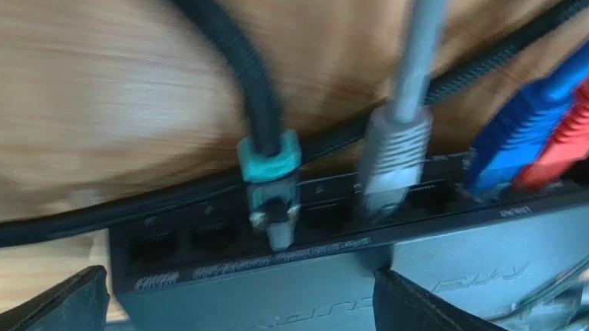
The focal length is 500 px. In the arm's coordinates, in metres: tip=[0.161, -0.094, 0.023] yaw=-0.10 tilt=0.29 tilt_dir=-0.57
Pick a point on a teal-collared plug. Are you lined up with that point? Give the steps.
Teal-collared plug: pixel (269, 171)
Spot straight below the gripper: (239, 279)
Error right in the picture ~ 0.007 m
Error up in the picture ~ 0.047 m
Picture right, in the arm's axes = (cos(yaw), sin(yaw)) = (cos(-0.10), sin(-0.10)) = (0.995, -0.100)
Picture up, in the arm's axes = (-sin(yaw), cos(yaw)) = (0.100, 0.995)
Move = error right * picture right + error up * picture up = 0.007 * (0.995, -0.100) + 0.047 * (0.100, 0.995) = (0.012, 0.046) m
New position = tip + move = (0.161, -0.094) + (0.012, 0.046) = (0.173, -0.048) m
Distance to move = sqrt(0.012**2 + 0.046**2) = 0.048 m
Lined up (within 0.02 m)? 0.048 >= 0.02, so no
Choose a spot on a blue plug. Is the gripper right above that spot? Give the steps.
Blue plug: pixel (508, 143)
Spot straight below the gripper: (239, 279)
Error right in the picture ~ 0.066 m
Error up in the picture ~ 0.047 m
Picture right, in the arm's axes = (cos(yaw), sin(yaw)) = (cos(-0.10), sin(-0.10)) = (0.995, -0.100)
Picture up, in the arm's axes = (-sin(yaw), cos(yaw)) = (0.100, 0.995)
Move = error right * picture right + error up * picture up = 0.066 * (0.995, -0.100) + 0.047 * (0.100, 0.995) = (0.070, 0.040) m
New position = tip + move = (0.161, -0.094) + (0.070, 0.040) = (0.231, -0.054) m
Distance to move = sqrt(0.070**2 + 0.040**2) = 0.081 m
Lined up (within 0.02 m)? 0.081 >= 0.02, so no
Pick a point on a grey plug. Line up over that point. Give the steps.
Grey plug: pixel (395, 148)
Spot straight below the gripper: (239, 279)
Error right in the picture ~ 0.036 m
Error up in the picture ~ 0.051 m
Picture right, in the arm's axes = (cos(yaw), sin(yaw)) = (cos(-0.10), sin(-0.10)) = (0.995, -0.100)
Picture up, in the arm's axes = (-sin(yaw), cos(yaw)) = (0.100, 0.995)
Move = error right * picture right + error up * picture up = 0.036 * (0.995, -0.100) + 0.051 * (0.100, 0.995) = (0.041, 0.047) m
New position = tip + move = (0.161, -0.094) + (0.041, 0.047) = (0.202, -0.047) m
Distance to move = sqrt(0.041**2 + 0.047**2) = 0.062 m
Lined up before moving (within 0.02 m)? 0.062 >= 0.02, so no
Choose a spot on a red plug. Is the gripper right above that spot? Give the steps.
Red plug: pixel (577, 121)
Spot straight below the gripper: (239, 279)
Error right in the picture ~ 0.079 m
Error up in the picture ~ 0.053 m
Picture right, in the arm's axes = (cos(yaw), sin(yaw)) = (cos(-0.10), sin(-0.10)) = (0.995, -0.100)
Picture up, in the arm's axes = (-sin(yaw), cos(yaw)) = (0.100, 0.995)
Move = error right * picture right + error up * picture up = 0.079 * (0.995, -0.100) + 0.053 * (0.100, 0.995) = (0.084, 0.045) m
New position = tip + move = (0.161, -0.094) + (0.084, 0.045) = (0.245, -0.049) m
Distance to move = sqrt(0.084**2 + 0.045**2) = 0.095 m
Lined up (within 0.02 m)? 0.095 >= 0.02, so no
